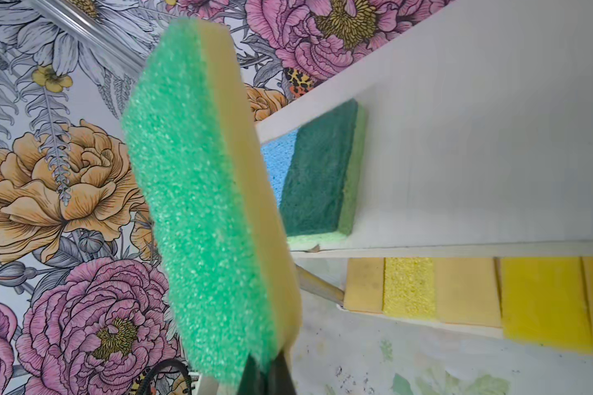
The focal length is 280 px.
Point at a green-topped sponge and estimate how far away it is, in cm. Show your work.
Position in the image: (186, 121)
Edges: (163, 35), (250, 354)
Apparent span = √((250 - 163)² + (354 - 35)²) = 331 px
True span ≈ 10.5 cm
Depth = focal length × true span / apparent span = 280 × 10.5 / 331 = 8.9 cm
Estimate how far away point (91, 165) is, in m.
0.654
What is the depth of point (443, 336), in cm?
43.1
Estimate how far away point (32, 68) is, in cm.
60.1
